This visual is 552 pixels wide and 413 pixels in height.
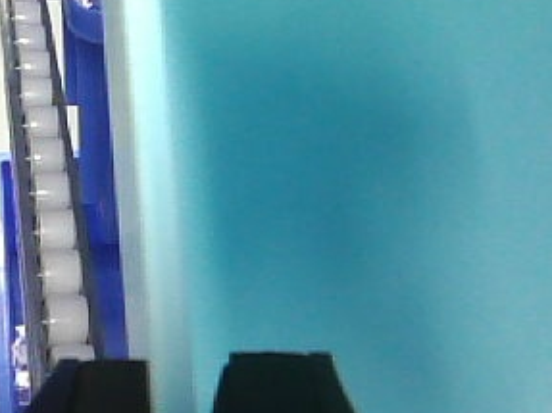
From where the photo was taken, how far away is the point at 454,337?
21.6cm

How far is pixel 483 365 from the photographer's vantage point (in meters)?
0.216

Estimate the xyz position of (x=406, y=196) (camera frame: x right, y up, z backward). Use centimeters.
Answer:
(2.9, 0.2, -22.0)

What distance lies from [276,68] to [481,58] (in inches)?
1.86

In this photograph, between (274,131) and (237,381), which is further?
(274,131)

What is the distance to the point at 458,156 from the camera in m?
0.220

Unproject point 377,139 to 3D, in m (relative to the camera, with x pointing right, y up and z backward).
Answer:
(0.023, 0.016, -0.222)

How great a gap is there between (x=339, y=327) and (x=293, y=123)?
0.048 m

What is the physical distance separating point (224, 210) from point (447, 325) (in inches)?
2.19

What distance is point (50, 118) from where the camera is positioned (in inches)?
25.28

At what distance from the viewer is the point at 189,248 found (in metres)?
0.217

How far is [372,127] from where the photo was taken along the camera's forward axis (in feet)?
0.728

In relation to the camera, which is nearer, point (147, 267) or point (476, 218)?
point (147, 267)

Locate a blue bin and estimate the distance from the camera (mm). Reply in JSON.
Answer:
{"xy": [487, 110], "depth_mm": 222}

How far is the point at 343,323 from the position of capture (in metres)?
0.215

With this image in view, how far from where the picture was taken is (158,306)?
115 mm

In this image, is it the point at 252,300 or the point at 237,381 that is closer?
the point at 237,381
